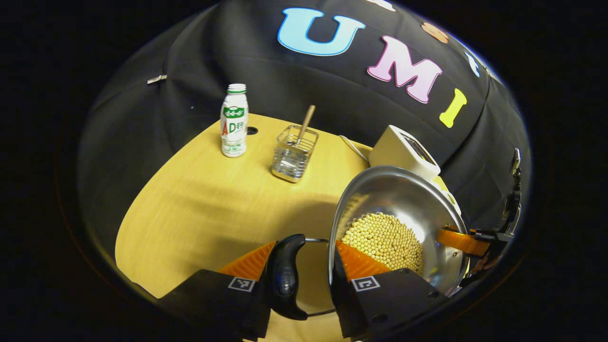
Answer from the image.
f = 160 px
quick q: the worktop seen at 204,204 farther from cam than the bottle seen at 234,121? nope
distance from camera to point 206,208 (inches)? Point 206,208 appears at a camera distance of 9.0 in.
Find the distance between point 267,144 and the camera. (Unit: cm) The z-distance from the camera to point 267,144 is 42.7 cm.
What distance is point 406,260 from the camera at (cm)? The distance between the lens and point 406,260 is 15.8 cm.
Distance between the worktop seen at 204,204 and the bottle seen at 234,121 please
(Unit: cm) The estimated distance from the bottle seen at 234,121 to the worktop seen at 204,204 is 19.5 cm.
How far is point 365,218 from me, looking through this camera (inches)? From the viewpoint of this photo, point 365,218 is 8.0 in away.
